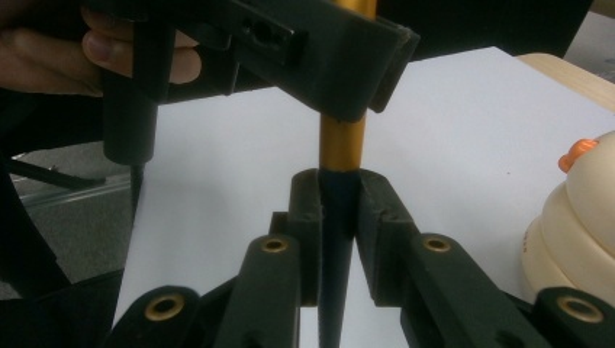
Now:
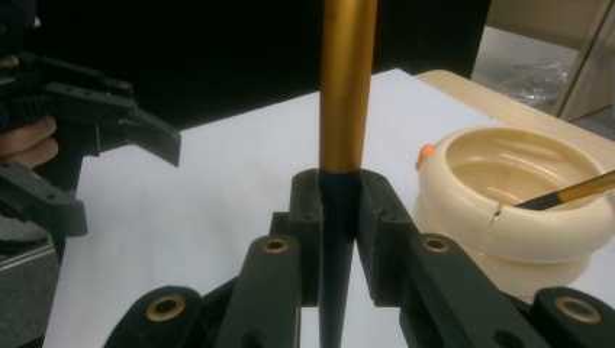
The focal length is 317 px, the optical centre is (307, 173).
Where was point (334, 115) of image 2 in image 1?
moved
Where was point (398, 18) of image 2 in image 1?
out of view
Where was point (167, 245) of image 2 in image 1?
[239, 209]
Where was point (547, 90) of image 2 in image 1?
out of view
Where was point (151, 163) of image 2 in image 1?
[222, 120]
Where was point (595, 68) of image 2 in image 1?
out of view
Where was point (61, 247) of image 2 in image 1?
[135, 194]
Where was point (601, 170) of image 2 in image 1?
out of view
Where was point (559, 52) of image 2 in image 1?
out of view
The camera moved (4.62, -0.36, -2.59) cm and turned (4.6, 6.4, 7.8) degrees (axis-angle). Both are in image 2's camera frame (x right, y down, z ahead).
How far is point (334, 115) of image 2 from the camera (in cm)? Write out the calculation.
Same point in image 1: it moved, so can't triangulate
Depth ≈ 7.9 cm
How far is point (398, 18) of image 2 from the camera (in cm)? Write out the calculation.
Same point in image 1: out of view, so can't triangulate
Depth ≈ 97.5 cm
